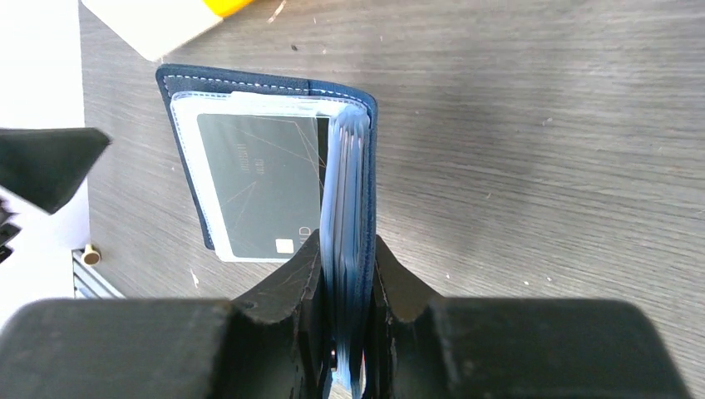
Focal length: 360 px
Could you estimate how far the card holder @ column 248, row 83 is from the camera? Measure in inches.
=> 5.0 inches.
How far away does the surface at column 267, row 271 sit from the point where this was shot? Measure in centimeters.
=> 32.6 centimeters.
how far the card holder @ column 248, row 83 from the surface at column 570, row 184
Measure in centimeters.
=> 15.6 centimeters.
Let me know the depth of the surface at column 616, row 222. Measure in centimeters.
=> 16.7 centimeters.
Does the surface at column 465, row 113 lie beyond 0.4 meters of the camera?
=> No.
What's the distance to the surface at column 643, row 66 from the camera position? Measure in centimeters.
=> 15.5 centimeters.
